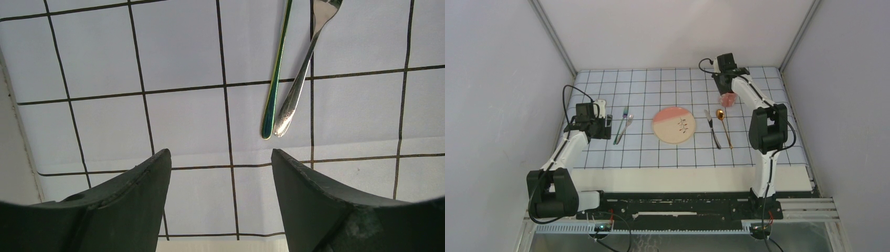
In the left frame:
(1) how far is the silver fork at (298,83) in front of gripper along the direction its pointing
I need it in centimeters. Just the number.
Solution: 8.5
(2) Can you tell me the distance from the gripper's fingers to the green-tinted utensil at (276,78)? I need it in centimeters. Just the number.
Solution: 10.2
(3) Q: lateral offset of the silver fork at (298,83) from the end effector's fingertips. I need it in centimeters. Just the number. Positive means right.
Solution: 7.3
